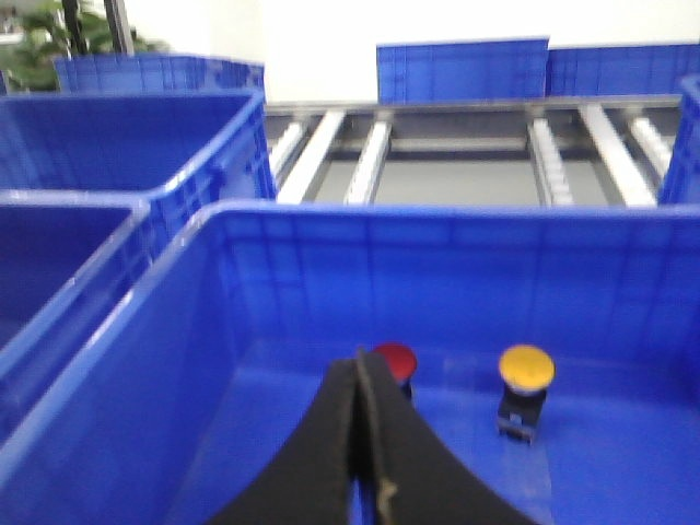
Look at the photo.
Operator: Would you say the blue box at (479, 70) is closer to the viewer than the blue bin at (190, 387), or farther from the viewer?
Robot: farther
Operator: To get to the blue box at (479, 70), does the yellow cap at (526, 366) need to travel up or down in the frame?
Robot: up
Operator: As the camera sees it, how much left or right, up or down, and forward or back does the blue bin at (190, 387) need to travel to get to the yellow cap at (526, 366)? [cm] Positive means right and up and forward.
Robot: [+25.8, +2.4, -3.3]
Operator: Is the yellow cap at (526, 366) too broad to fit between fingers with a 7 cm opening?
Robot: no
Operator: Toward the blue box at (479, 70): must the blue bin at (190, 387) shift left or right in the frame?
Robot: right
